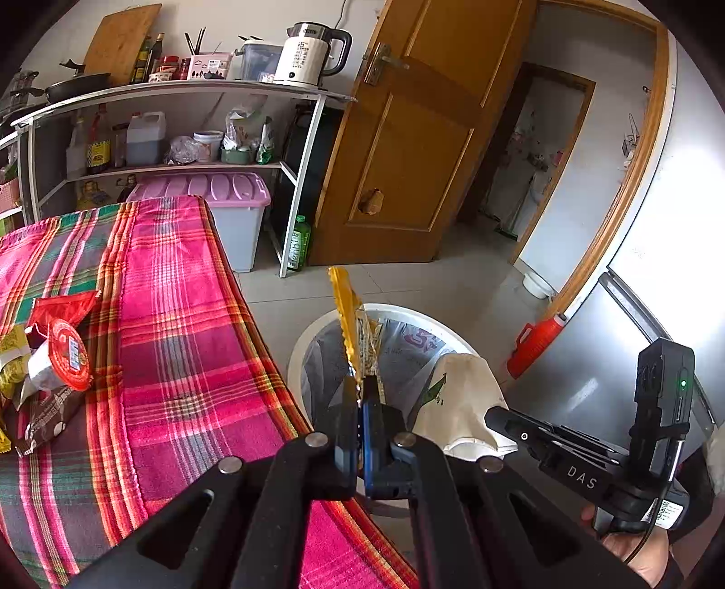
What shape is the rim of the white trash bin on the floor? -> The rim of the bin is round.
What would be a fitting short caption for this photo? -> Gripper holding a wrapper over a trash bin
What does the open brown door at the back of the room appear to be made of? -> The door appears to be made of wood.
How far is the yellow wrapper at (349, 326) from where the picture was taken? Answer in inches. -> 4.9 inches
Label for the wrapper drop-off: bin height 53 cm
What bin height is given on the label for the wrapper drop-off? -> 53 cm
